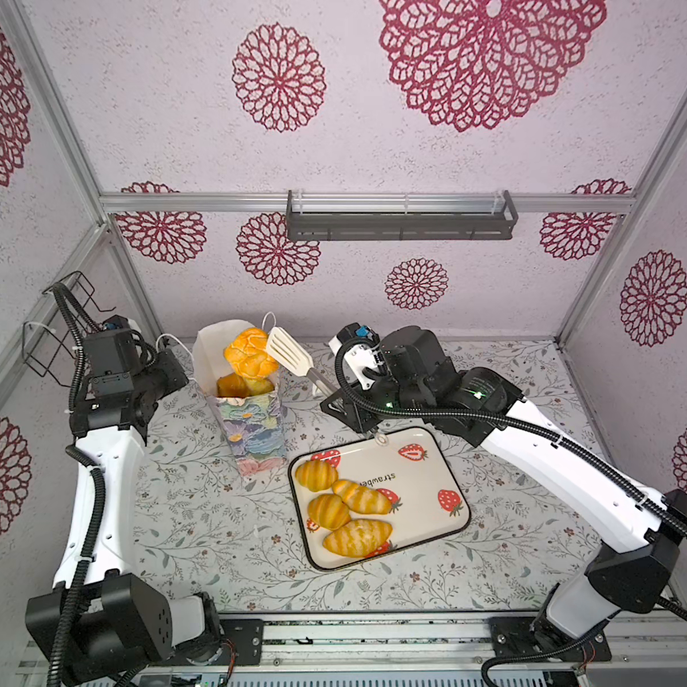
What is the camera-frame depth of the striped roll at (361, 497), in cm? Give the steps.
Edge pixels: (331, 486), (391, 508)
Real size ≈ 13.5 cm
Apparent size = √((391 - 331)² + (508 - 486)²) = 64 px
Focal length ≈ 430 px
Distance = focal length × real size / apparent size = 430 × 13.5 / 64 = 90.7 cm
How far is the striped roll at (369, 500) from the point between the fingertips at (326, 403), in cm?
31.5
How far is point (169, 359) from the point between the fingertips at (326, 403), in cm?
26.2
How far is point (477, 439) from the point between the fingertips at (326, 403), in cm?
26.5
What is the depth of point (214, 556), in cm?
85.9
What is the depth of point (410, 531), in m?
0.876
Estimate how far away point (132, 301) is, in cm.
113.2
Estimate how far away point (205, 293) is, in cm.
115.3
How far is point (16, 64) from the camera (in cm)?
72.8
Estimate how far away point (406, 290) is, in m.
1.166
